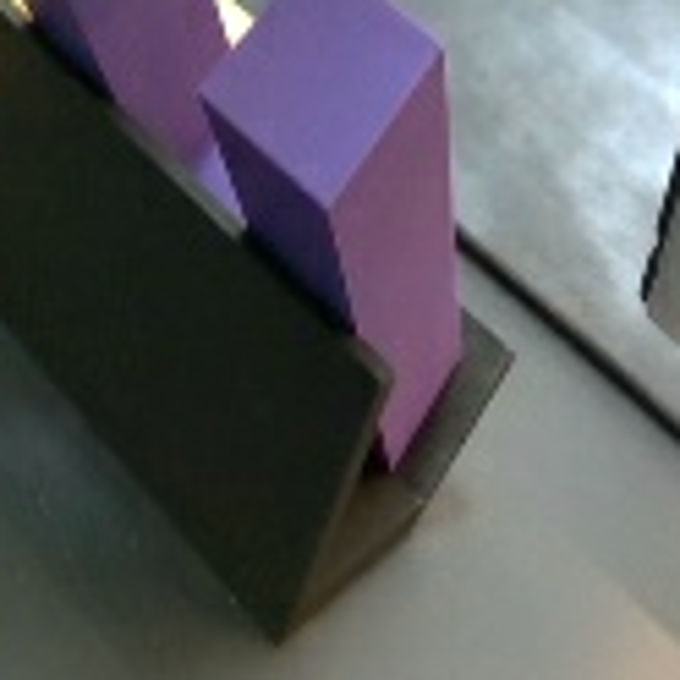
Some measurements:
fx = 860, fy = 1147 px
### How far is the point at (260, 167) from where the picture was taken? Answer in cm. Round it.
14cm

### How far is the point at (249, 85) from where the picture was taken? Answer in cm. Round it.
14cm

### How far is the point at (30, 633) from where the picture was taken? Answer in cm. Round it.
15cm

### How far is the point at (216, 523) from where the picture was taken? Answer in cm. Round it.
18cm

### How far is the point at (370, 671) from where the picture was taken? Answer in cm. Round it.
18cm

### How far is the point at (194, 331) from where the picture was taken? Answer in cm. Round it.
18cm

